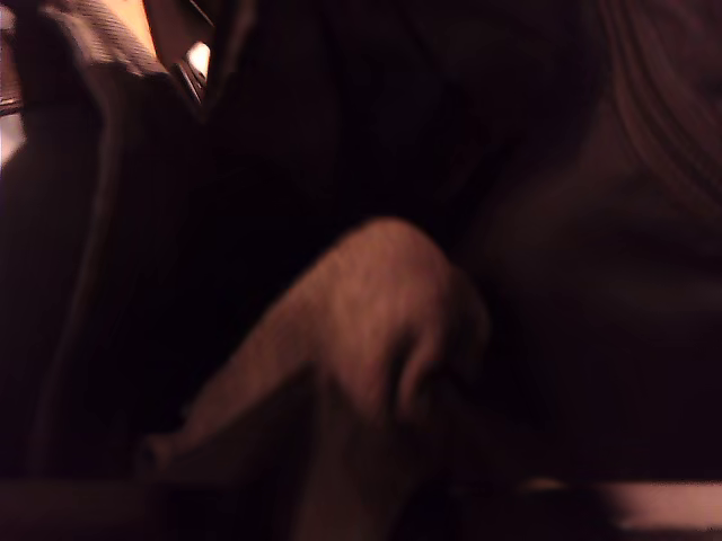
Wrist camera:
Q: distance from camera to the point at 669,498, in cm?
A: About 5.6cm from the camera.
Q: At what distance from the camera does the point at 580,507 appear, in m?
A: That's 0.062m.
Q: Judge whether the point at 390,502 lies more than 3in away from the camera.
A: yes
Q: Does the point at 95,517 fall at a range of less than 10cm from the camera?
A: yes
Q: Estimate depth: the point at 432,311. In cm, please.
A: It's roughly 12.4cm from the lens.
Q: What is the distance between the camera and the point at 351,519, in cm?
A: I'd estimate 10.6cm.
